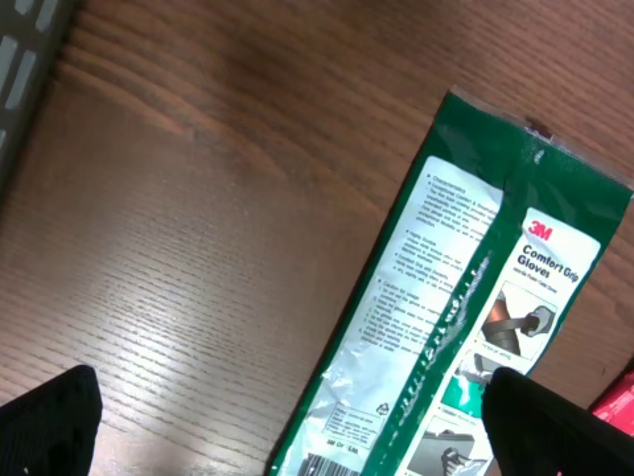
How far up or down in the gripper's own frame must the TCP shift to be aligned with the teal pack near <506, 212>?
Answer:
Shift 2.6 cm down.
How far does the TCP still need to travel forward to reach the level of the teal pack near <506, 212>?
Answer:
Roughly 16.6 cm ahead of the tips.
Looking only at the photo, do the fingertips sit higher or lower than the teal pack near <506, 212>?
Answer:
The fingertips are lower in the photo.
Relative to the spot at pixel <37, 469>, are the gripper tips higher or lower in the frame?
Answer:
The gripper tips are higher in the frame.
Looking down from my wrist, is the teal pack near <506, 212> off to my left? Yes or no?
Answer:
no
